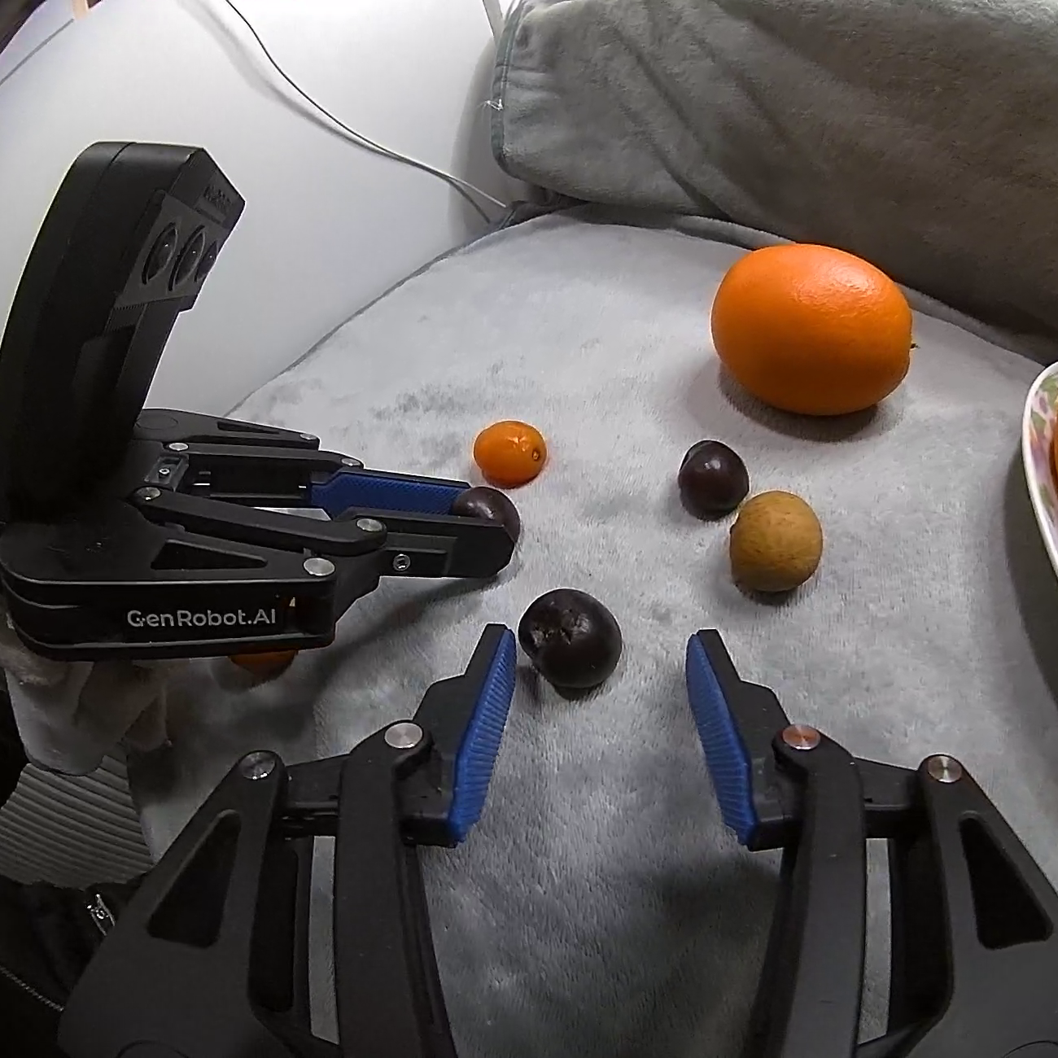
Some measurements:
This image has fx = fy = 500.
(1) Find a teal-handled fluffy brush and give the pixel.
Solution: not visible
